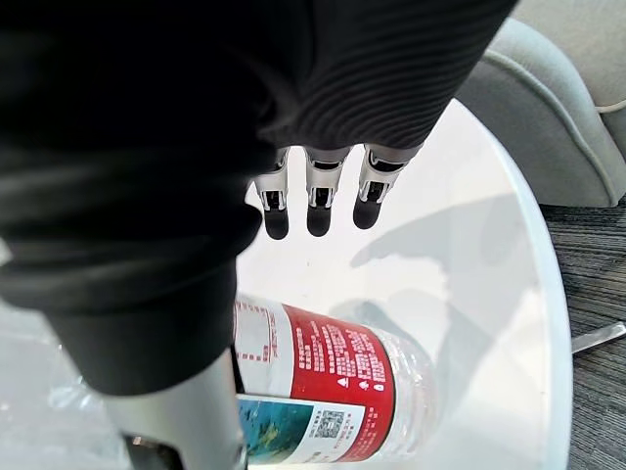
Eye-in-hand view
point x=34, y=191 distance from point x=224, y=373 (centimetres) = 5
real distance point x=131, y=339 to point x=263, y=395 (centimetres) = 5
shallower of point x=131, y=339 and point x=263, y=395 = point x=131, y=339
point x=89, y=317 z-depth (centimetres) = 5
